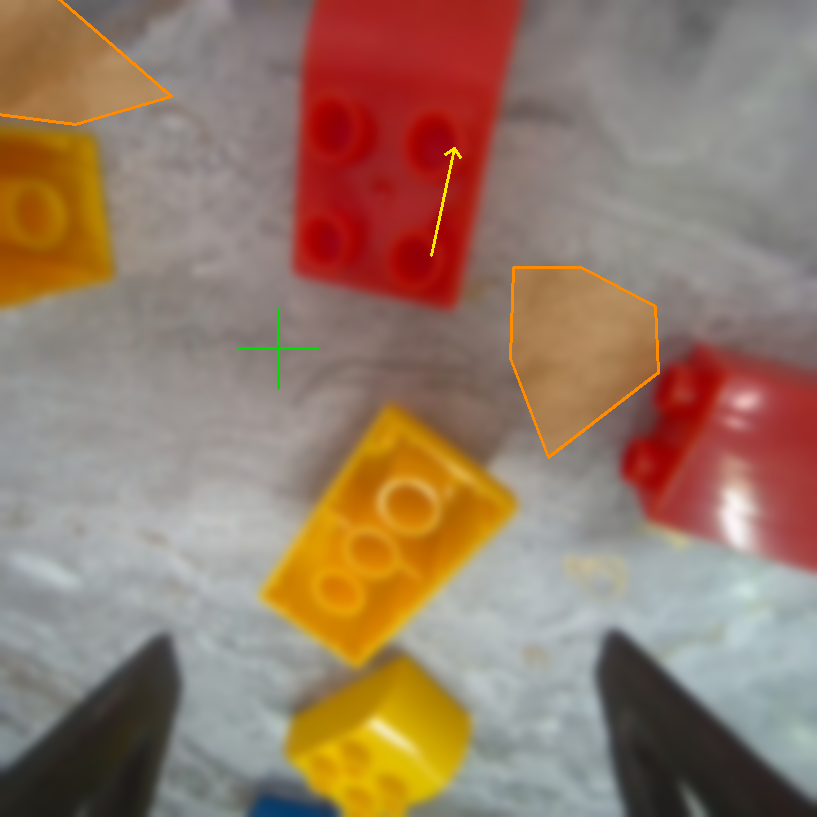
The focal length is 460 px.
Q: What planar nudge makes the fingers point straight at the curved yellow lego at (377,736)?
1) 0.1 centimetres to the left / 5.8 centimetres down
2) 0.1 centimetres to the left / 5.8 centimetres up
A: 1
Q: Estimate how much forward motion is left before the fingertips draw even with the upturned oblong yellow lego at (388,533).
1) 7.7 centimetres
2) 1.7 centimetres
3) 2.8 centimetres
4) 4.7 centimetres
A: 2
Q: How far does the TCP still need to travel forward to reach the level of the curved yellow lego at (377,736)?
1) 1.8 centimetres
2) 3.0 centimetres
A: 1
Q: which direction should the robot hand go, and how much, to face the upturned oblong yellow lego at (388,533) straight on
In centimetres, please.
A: 0.2 centimetres to the right / 1.6 centimetres up.
